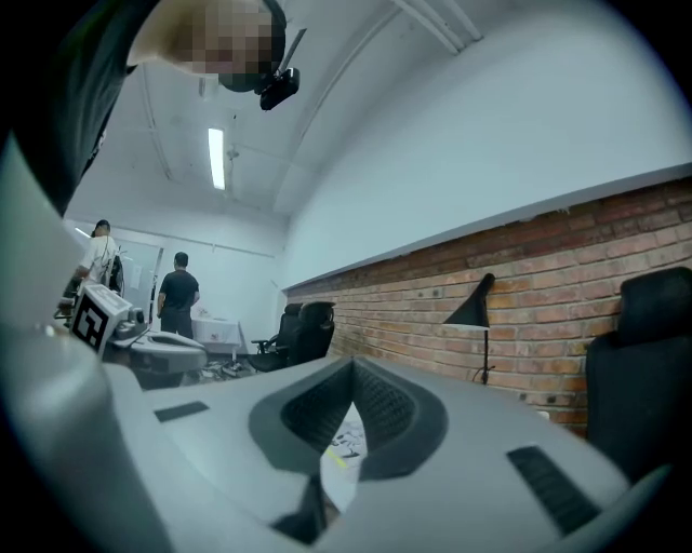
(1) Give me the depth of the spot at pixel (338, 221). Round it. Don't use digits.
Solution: One hundred forty centimetres.
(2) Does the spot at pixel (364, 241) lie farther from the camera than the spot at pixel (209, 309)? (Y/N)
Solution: N.
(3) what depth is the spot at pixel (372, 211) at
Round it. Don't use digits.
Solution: One hundred two centimetres.
